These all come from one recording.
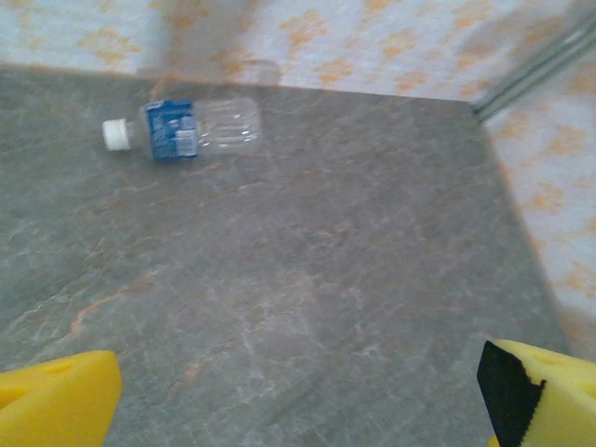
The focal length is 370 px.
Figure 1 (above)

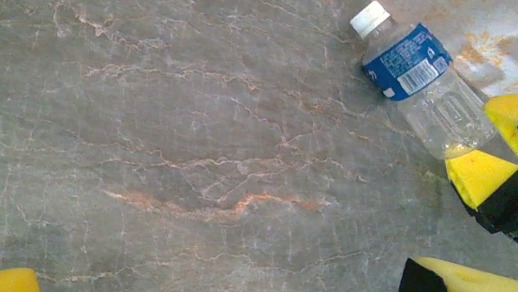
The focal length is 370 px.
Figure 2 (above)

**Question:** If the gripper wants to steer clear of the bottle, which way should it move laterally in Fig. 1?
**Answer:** right

